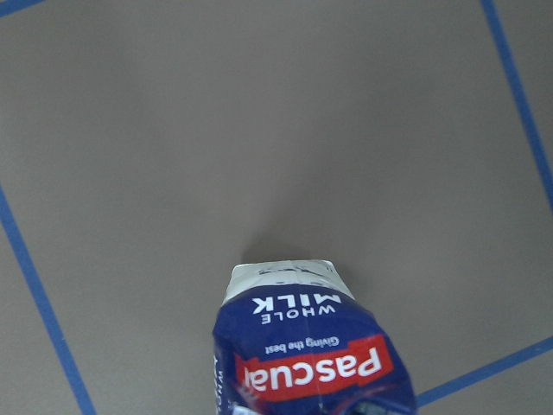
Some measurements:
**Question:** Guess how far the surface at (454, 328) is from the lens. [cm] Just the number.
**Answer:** 32.1

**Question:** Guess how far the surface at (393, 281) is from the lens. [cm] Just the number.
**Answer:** 31.7

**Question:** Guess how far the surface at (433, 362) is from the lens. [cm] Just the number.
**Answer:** 32.1

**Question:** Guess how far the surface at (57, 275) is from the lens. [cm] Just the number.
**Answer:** 30.4

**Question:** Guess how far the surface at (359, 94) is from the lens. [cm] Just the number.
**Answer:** 31.0

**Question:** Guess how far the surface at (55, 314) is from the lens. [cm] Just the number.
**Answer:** 30.5

